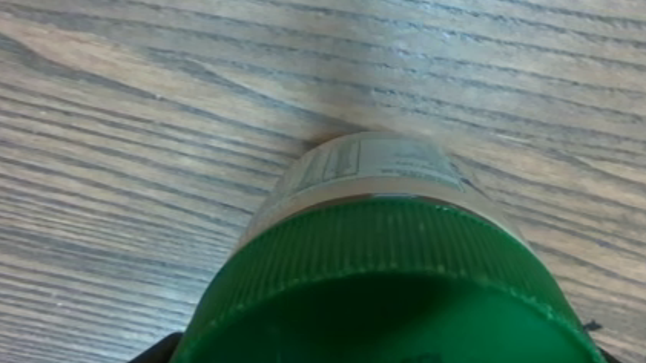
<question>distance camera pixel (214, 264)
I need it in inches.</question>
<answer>Estimated at 7.4 in.</answer>
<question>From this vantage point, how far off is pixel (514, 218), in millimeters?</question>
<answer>Maybe 180 mm.</answer>
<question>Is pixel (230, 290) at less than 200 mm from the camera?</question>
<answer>Yes</answer>
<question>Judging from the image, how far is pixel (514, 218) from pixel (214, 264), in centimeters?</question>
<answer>About 11.3 cm, straight-line.</answer>
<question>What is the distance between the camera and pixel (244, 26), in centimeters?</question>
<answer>I'd say 16.9 cm.</answer>
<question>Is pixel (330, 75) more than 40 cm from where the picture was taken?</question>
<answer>No</answer>
